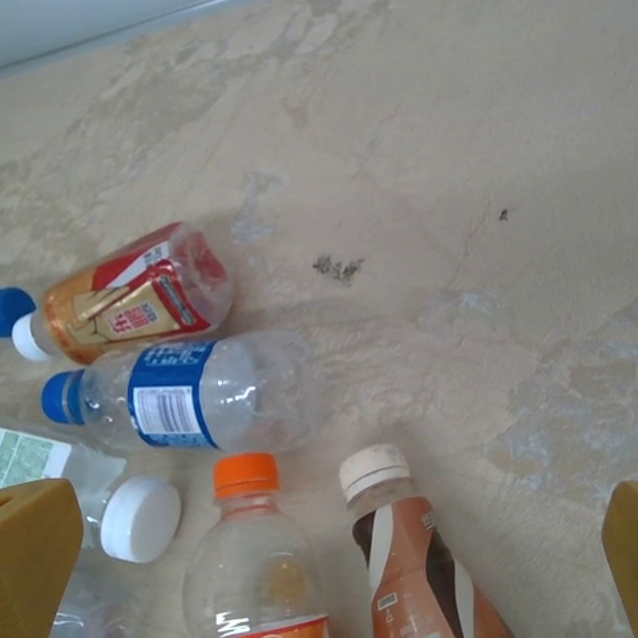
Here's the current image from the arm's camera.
Hey, quick one: which is bigger in the real world, the blue-labelled bottle at pixel column 238, row 392 or the white cap at pixel column 141, row 517?
The blue-labelled bottle
Horizontally, relative to the blue-labelled bottle at pixel column 238, row 392, is the white cap at pixel column 141, row 517 left or right in the picture?
Left
where is the white cap at pixel column 141, row 517 relative to the brown bottle at pixel column 424, row 597 in camera left/right, up/down, forward/back terms? Report lengths in inches. No need to be exact.
Left: 5 in, up: 0 in and forward: 2 in
If the blue-labelled bottle at pixel column 238, row 392 were slid to the brown bottle at pixel column 424, row 597, which way would it move in the image, down or up?
Down
